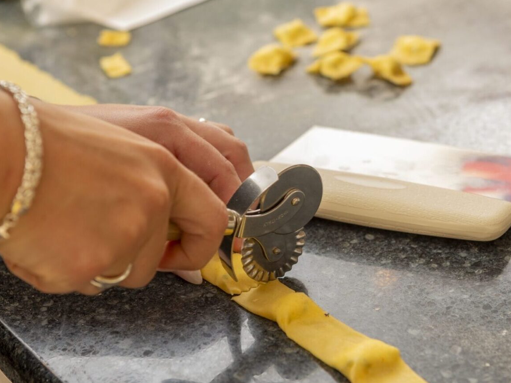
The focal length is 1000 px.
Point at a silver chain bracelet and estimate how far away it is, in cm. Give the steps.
Location: (29, 168)
Endpoints: (8, 237), (26, 94)
Apparent size = √((26 - 8)² + (237 - 94)²) = 144 px
Actual size ≈ 6.2 cm
Depth = focal length × actual size / apparent size = 1000 × 6.2 / 144 = 43.1 cm
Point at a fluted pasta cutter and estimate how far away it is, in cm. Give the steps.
Location: (269, 220)
Endpoints: (231, 275), (309, 166)
Apparent size = √((309 - 231)² + (275 - 166)²) = 134 px
Actual size ≈ 6.8 cm
Depth = focal length × actual size / apparent size = 1000 × 6.8 / 134 = 50.7 cm
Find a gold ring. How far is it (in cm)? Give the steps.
Location: (111, 279)
Endpoints: (94, 286), (130, 272)
Apparent size = √((130 - 94)² + (286 - 272)²) = 39 px
Actual size ≈ 1.8 cm
Depth = focal length × actual size / apparent size = 1000 × 1.8 / 39 = 46.2 cm
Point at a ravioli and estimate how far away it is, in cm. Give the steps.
Location: (336, 65)
Endpoints: (306, 69), (363, 61)
Apparent size = √((363 - 306)² + (69 - 61)²) = 58 px
Actual size ≈ 4.5 cm
Depth = focal length × actual size / apparent size = 1000 × 4.5 / 58 = 77.6 cm
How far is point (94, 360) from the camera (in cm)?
49.6
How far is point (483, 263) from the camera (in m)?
0.543
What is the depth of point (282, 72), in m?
0.803
